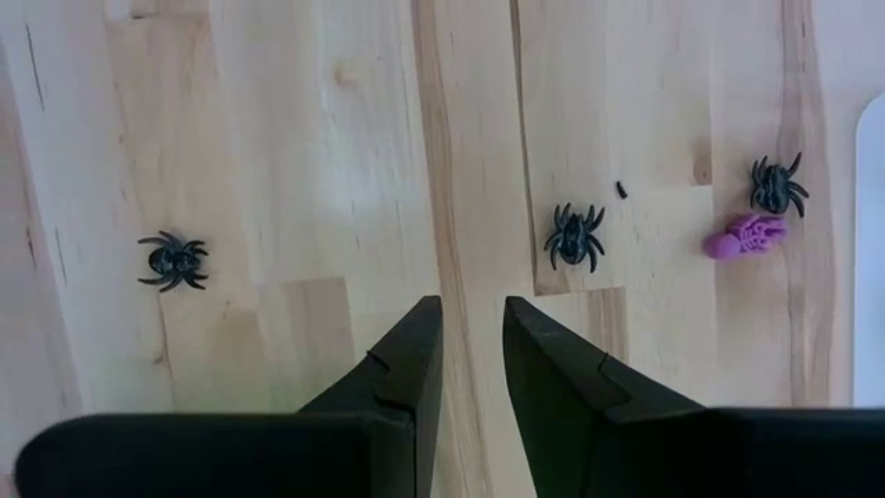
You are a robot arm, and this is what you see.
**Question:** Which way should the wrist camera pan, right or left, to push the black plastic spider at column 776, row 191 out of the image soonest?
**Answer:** Left.

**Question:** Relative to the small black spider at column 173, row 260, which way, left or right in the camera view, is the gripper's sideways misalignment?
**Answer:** Right.

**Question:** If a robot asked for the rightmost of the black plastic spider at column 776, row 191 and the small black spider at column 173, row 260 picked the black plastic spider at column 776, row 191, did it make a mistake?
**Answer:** No.

